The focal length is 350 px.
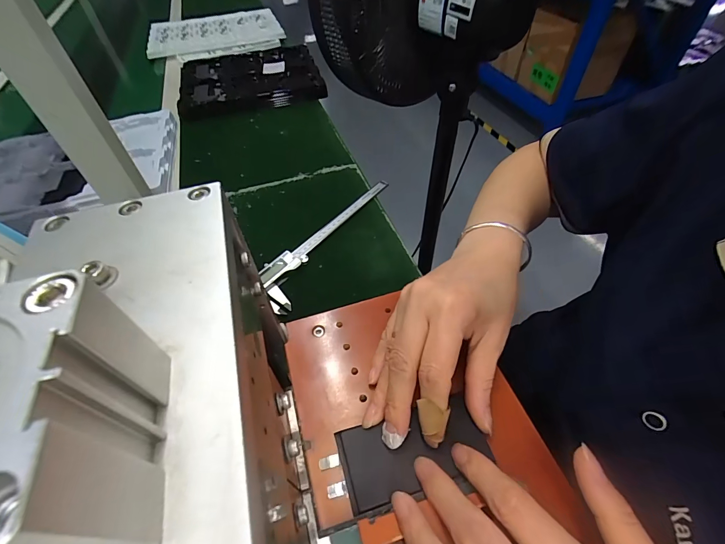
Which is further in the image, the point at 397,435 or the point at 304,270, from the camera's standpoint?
the point at 304,270

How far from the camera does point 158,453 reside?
0.292 ft

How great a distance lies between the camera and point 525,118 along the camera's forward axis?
191.9 cm

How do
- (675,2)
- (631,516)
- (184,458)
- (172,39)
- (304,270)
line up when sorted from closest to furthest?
(184,458) → (631,516) → (304,270) → (172,39) → (675,2)

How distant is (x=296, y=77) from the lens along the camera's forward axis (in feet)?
2.646

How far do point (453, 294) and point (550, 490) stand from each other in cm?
12.2

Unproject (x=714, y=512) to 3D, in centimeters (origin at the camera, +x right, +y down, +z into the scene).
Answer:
(17.7, 12.1, 17.4)

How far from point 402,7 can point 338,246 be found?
379mm

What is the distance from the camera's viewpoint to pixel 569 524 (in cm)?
18.0

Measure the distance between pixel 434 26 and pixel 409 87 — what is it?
90mm

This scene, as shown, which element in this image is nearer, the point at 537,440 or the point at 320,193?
the point at 537,440

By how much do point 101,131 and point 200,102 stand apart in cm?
42.7

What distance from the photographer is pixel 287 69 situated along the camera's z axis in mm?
830

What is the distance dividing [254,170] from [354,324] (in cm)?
47.3

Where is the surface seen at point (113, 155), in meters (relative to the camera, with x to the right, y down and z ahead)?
(-0.262, -0.123, 0.364)

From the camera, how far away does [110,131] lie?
362 mm

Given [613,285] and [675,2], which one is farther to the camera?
[675,2]

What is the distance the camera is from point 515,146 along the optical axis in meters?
2.020

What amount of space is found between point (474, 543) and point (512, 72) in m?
2.070

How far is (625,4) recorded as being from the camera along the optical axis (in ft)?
5.321

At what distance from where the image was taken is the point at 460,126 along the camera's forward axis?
24.06 inches

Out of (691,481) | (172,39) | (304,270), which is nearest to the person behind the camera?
(691,481)

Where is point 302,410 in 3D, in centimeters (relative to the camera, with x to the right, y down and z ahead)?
(-3.9, 9.1, 22.6)
